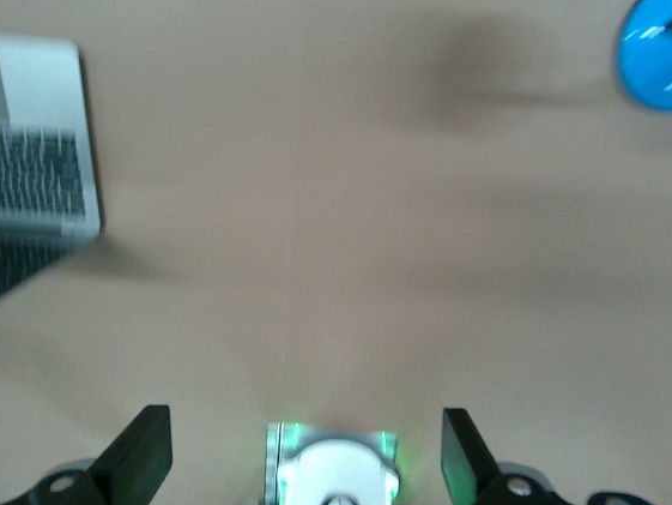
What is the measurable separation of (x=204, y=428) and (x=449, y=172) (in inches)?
20.18

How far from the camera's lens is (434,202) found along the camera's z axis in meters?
0.548

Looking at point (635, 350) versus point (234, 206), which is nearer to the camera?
point (234, 206)

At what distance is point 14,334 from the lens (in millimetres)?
639

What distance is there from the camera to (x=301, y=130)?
520mm

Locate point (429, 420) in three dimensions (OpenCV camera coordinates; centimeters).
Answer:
(13.7, 24.6, 67.8)

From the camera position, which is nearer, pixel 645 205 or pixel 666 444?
pixel 645 205

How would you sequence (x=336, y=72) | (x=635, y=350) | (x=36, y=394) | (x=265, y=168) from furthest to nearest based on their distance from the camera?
(x=36, y=394)
(x=635, y=350)
(x=265, y=168)
(x=336, y=72)

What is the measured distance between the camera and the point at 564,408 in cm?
66.2

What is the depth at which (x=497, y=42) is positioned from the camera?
1.568ft

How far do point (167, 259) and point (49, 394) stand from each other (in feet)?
0.985

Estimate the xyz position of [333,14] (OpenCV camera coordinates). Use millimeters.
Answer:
(-3, -244, 473)

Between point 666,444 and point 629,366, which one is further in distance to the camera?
point 666,444

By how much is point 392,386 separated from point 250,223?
30.4 cm

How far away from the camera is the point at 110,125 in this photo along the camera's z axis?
0.523 meters

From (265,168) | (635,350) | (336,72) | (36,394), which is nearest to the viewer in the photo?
(336,72)

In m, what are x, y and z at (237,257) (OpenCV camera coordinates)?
(-0.123, 0.006, 0.584)

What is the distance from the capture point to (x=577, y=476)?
71.3 cm

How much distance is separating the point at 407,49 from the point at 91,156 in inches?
14.77

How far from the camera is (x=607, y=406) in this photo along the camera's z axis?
2.158 ft

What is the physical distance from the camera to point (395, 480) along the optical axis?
71.2 cm

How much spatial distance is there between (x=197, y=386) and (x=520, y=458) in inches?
19.58

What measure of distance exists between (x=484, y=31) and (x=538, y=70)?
7.2cm
